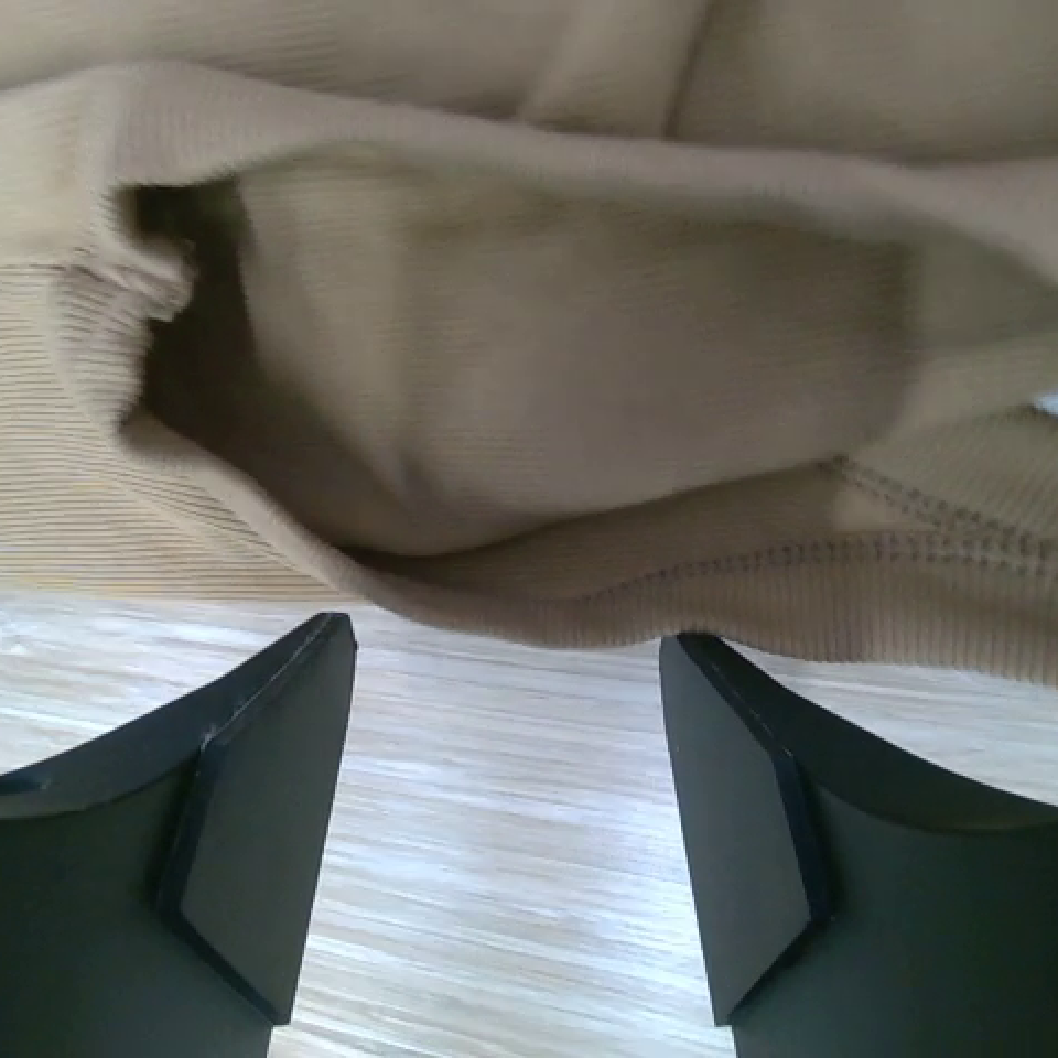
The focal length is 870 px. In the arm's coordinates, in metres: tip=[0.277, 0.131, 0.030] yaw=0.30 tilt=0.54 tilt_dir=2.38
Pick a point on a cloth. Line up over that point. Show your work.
Cloth: pixel (536, 320)
Spot straight below the gripper: (505, 624)
Offset right in the picture: about 0.002 m
Offset up in the picture: about 0.052 m
Picture right, in the arm's axes = (cos(yaw), sin(yaw)) = (cos(0.30), sin(0.30)) = (0.955, 0.296)
Picture up, in the arm's axes = (-sin(yaw), cos(yaw)) = (-0.296, 0.955)
Move = offset right * picture right + offset up * picture up = 0.002 * (0.955, 0.296) + 0.052 * (-0.296, 0.955) = (-0.013, 0.050) m
Target = tip + move = (0.277, 0.131) + (-0.013, 0.050) = (0.264, 0.181) m
Distance to move = sqrt((-0.013)^2 + 0.050^2) = 0.052 m
Already lined up (within 0.02 m)? 0.052 >= 0.02, so no
